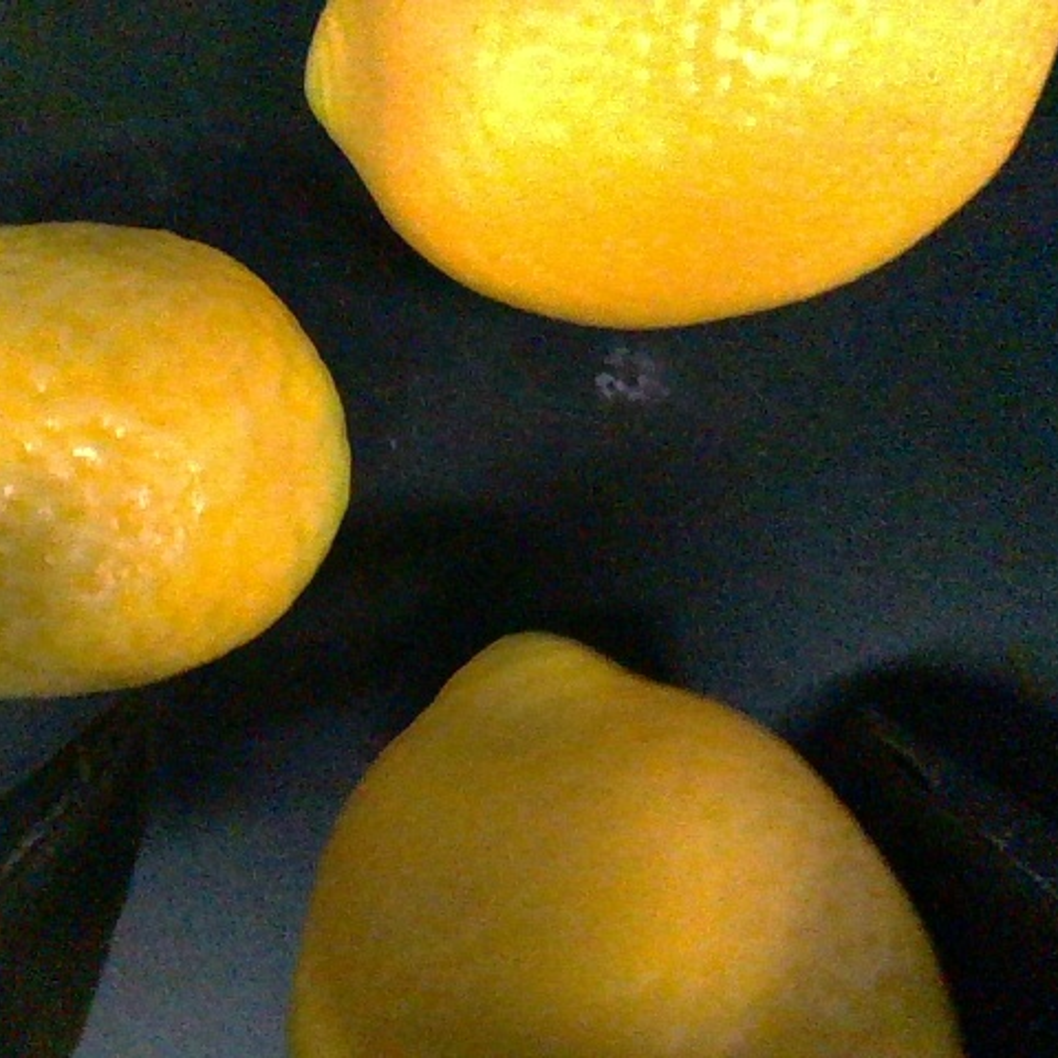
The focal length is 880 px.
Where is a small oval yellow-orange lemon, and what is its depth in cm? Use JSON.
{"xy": [598, 882], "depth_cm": 6.7}
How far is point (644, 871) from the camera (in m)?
0.068
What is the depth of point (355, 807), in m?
0.087
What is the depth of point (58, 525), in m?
0.079
